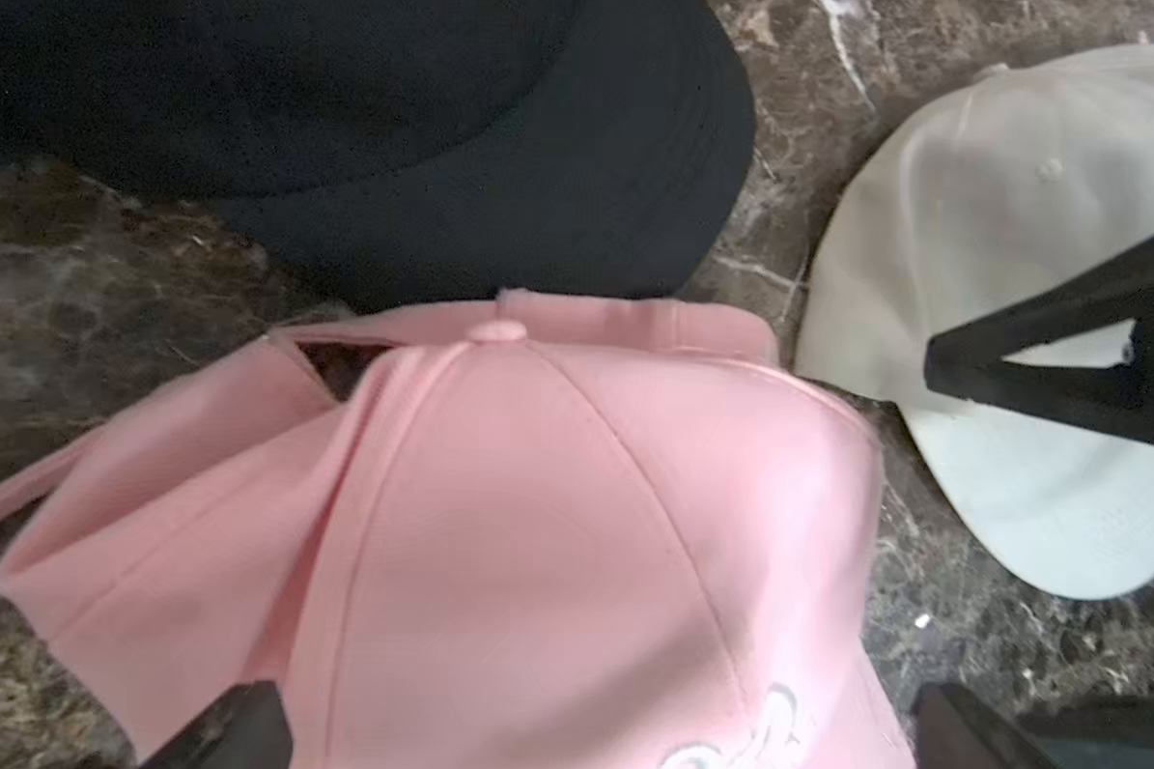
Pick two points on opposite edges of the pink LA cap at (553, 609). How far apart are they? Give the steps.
Real size ≈ 16.7 cm
Endpoints: (19, 609), (863, 609)
Apparent size = 863 - 19 = 844 px
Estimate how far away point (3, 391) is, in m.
0.165
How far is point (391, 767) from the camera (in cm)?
11.5
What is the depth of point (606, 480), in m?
0.120
